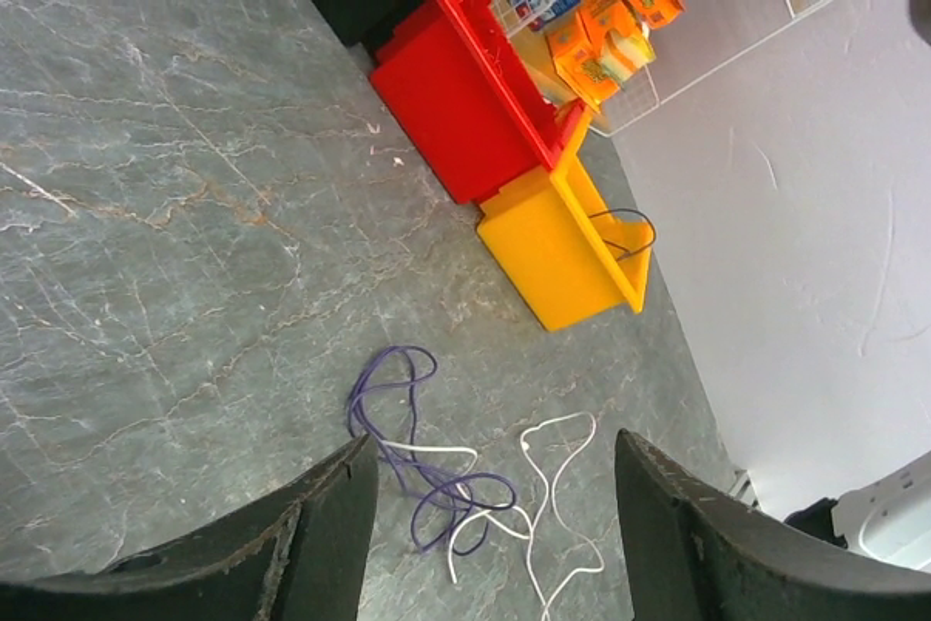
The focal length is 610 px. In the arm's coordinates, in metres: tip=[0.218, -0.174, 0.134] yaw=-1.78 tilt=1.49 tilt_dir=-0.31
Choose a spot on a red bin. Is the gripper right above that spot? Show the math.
Red bin: at (451, 78)
Going straight down, the gripper lands at: (218, 549)
Gap right in the image ≈ 0.043 m
Gap up in the image ≈ 0.289 m
Image right, in the arm's axes = (cos(yaw), sin(yaw)) = (cos(-1.78), sin(-1.78)) = (-0.208, -0.978)
Image up, in the arm's axes = (-sin(yaw), cos(yaw)) = (0.978, -0.208)
Move = gap right × image right + gap up × image up = 0.043 × (-0.208, -0.978) + 0.289 × (0.978, -0.208) = (0.274, -0.102) m
Target = tip + move = (0.218, -0.174) + (0.274, -0.102) = (0.492, -0.276) m
Length of the move = √(0.274² + (-0.102)²) = 0.292 m
Lined up (within 0.02 m)? 0.292 ≥ 0.02, so no
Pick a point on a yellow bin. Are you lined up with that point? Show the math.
Yellow bin: at (536, 227)
Going straight down, the gripper lands at: (218, 549)
Gap right in the image ≈ 0.144 m
Gap up in the image ≈ 0.247 m
Image right, in the arm's axes = (cos(yaw), sin(yaw)) = (cos(-1.78), sin(-1.78)) = (-0.208, -0.978)
Image up, in the arm's axes = (-sin(yaw), cos(yaw)) = (0.978, -0.208)
Move = gap right × image right + gap up × image up = 0.144 × (-0.208, -0.978) + 0.247 × (0.978, -0.208) = (0.212, -0.192) m
Target = tip + move = (0.218, -0.174) + (0.212, -0.192) = (0.430, -0.366) m
Length of the move = √(0.212² + (-0.192)²) = 0.286 m
Lined up (within 0.02 m)? 0.286 ≥ 0.02, so no
